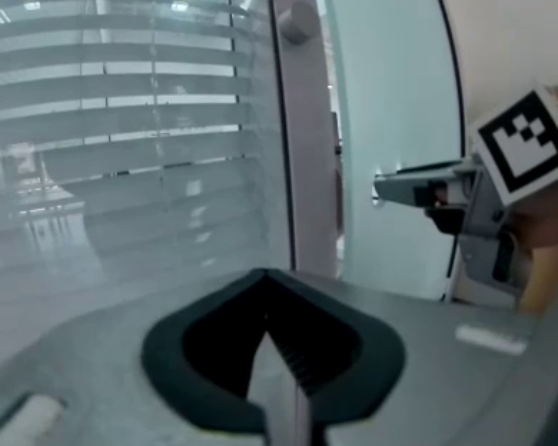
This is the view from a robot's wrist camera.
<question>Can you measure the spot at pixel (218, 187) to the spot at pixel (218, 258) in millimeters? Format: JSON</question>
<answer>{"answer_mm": 52}</answer>
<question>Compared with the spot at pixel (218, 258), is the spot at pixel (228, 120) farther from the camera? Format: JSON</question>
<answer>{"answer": false}</answer>
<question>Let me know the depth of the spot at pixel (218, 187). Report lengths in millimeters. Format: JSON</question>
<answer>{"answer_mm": 137}</answer>
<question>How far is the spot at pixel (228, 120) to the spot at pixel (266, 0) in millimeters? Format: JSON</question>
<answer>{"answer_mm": 97}</answer>
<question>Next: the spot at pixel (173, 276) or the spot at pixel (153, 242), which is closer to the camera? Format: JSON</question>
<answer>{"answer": "spot at pixel (153, 242)"}</answer>
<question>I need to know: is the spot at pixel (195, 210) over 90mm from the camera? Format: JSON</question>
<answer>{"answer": true}</answer>
